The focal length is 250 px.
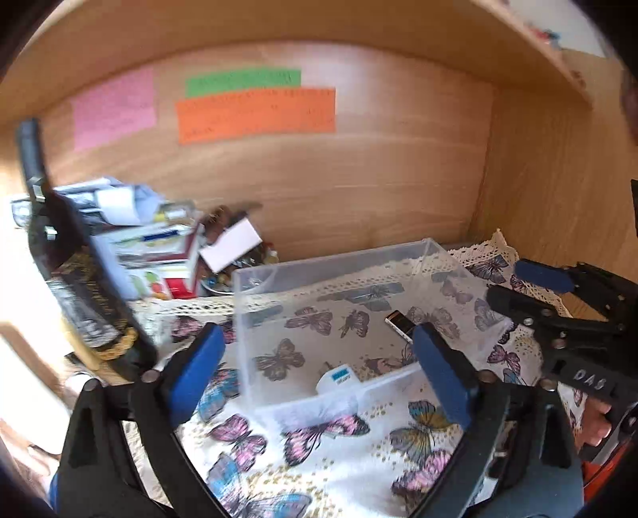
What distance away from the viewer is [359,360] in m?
0.24

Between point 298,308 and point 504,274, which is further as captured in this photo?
point 504,274

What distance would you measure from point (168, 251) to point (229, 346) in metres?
0.12

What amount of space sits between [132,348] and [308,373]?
191 mm

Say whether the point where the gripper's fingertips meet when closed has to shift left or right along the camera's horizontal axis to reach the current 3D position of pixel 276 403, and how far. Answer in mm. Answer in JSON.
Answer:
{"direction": "left", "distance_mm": 40}

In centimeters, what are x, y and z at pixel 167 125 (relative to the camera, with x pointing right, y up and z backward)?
(-19.4, 16.8, -23.5)

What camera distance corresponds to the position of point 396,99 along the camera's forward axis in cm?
28.9

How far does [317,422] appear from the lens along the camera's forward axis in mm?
184

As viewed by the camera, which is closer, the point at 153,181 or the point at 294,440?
the point at 294,440

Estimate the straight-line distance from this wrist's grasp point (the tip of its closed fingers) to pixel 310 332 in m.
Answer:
0.15

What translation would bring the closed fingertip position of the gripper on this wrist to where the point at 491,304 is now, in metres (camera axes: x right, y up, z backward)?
(0.117, 0.003, -0.005)

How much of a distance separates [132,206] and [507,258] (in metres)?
0.55

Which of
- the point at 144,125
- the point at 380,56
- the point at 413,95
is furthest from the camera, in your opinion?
the point at 413,95

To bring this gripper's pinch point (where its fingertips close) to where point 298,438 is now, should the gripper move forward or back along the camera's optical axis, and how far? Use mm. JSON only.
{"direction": "forward", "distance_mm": 40}

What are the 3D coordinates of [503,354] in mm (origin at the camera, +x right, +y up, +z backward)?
(233, -124, -227)

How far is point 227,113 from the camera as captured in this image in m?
0.25

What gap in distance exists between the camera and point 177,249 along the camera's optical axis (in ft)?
0.69

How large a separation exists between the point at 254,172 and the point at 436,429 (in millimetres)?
366

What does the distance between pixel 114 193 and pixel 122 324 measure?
0.13m

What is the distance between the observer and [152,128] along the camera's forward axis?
0.751 feet

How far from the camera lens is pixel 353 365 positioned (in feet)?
0.78

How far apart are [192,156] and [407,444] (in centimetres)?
40.2

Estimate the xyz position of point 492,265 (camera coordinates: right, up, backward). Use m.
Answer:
(0.316, -0.014, -0.368)

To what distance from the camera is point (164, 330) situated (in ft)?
0.81

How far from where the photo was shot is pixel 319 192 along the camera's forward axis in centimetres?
34.8

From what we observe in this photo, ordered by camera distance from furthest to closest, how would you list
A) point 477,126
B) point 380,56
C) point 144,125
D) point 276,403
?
point 477,126 > point 380,56 > point 144,125 > point 276,403
